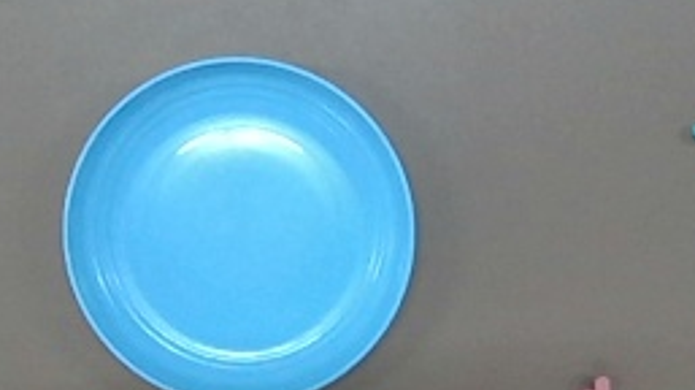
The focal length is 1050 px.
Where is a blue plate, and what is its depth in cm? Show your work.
Location: (239, 223)
Endpoints: (63, 231), (412, 231)
Apparent size = 412 - 63 = 349 px
Real size ≈ 19.7 cm
Depth = focal length * real size / apparent size = 1050 * 19.7 / 349 = 59.3 cm
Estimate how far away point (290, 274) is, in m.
0.611
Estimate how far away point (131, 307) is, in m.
0.609
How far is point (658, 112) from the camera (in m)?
0.605
